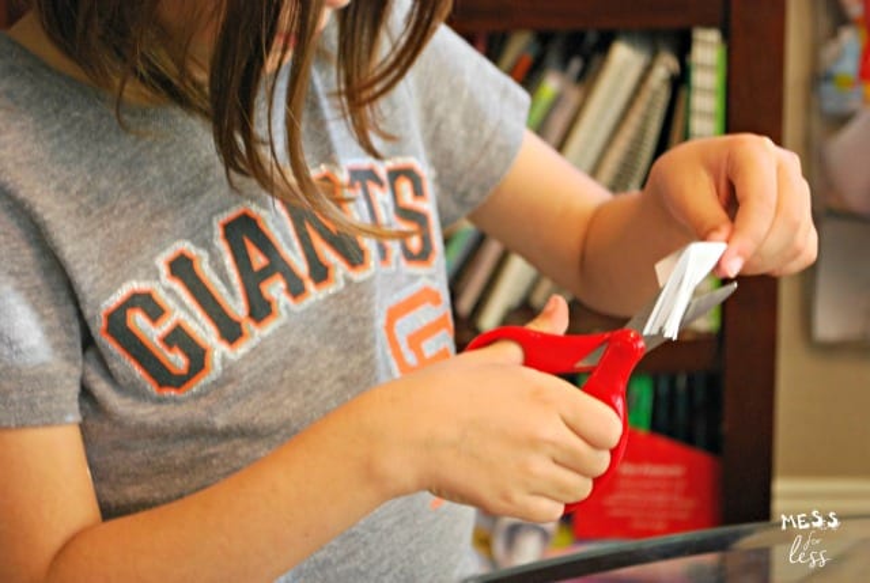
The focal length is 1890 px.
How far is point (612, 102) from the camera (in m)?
1.316
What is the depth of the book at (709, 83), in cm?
128.8
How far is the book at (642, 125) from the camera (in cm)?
132.3
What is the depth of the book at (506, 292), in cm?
133.3
